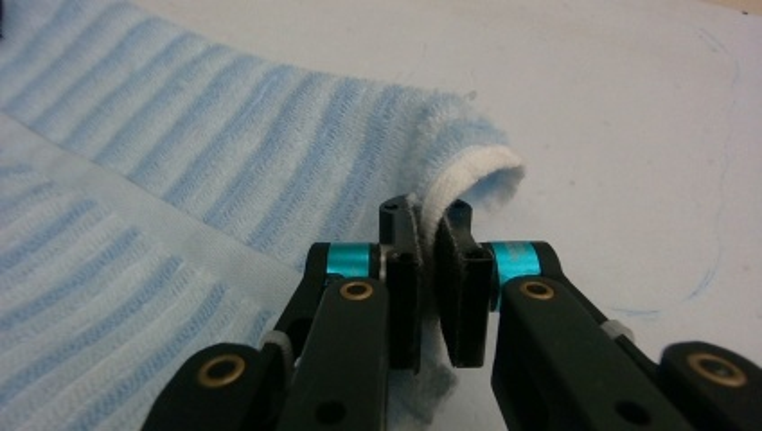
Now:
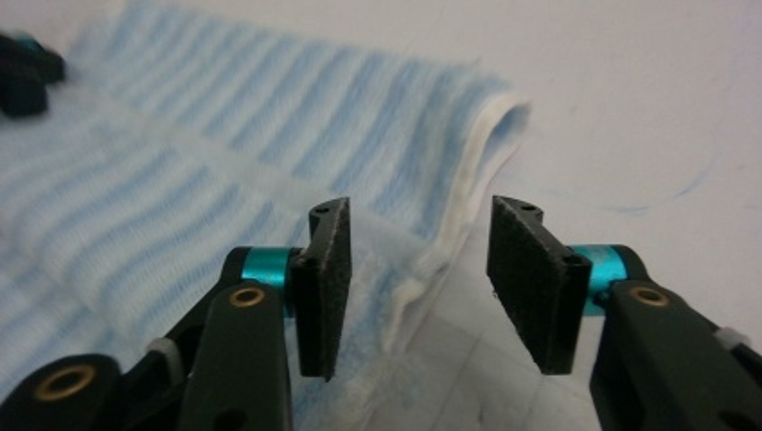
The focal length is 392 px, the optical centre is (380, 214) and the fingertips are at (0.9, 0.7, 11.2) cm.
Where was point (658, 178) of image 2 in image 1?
[666, 275]
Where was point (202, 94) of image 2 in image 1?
[131, 121]
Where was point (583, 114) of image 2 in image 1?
[581, 188]
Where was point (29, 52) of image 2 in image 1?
out of view
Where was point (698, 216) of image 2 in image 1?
[711, 325]
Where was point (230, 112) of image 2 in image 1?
[168, 149]
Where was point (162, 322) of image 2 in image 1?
out of view
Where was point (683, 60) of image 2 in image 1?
[678, 136]
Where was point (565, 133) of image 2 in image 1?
[563, 210]
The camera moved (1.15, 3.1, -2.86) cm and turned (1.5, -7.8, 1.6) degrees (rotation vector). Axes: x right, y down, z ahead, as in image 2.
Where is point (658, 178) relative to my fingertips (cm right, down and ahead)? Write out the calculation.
Same point in image 1: (666, 275)
Lens distortion: small
Corrected for the turn = (666, 275) rotated by (-1.5, 7.8, -1.6) degrees = (761, 284)
Disparity in y = 284 − 178 = 106 px
Pixels from centre = 284 − 214 = 70 px
Depth = (focal length × move down − pixels from centre × move ahead) ÷ disparity = (392 × 3.1 − 70 × (-2.86)) ÷ 106 = (1215.2 − (-200.2)) ÷ 106 = 1415.4 ÷ 106 = 13.4 cm
Right of the camera = (x − centre x) × depth ÷ focal length = (658 − 380) × 13.4 ÷ 392 = 9.5 cm
Down from the camera = (y − centre y) × depth ÷ focal length = (178 − 214) × 13.4 ÷ 392 = -1.2 cm
Offset = (right, down, depth) − fingertips = (9.5, -1.2, 13.4) − (0.9, 0.7, 11.2) = (8.6, -1.9, 2.2) cm
Would closing now pinch that exact spot? no
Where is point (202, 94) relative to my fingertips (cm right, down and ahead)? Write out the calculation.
Same point in image 1: (131, 121)
Lens distortion: small
Corrected for the turn = (131, 121) rotated by (-1.5, 7.8, -1.6) degrees = (199, 144)
Disparity in y = 144 − 94 = 50 px
Pixels from centre = 144 − 214 = -70 px
Depth = (focal length × move down − pixels from centre × move ahead) ÷ disparity = (392 × 3.1 − (-70) × (-2.86)) ÷ 50 = (1215.2 − 200.2) ÷ 50 = 1015 ÷ 50 = 20.3 cm
Right of the camera = (x − centre x) × depth ÷ focal length = (202 − 380) × 20.3 ÷ 392 = -9.2 cm
Down from the camera = (y − centre y) × depth ÷ focal length = (94 − 214) × 20.3 ÷ 392 = -6.2 cm
Offset = (right, down, depth) − fingertips = (-9.2, -6.2, 20.3) − (0.9, 0.7, 11.2) = (-10.1, -6.9, 9.1) cm
Would closing now pinch that exact spot? no
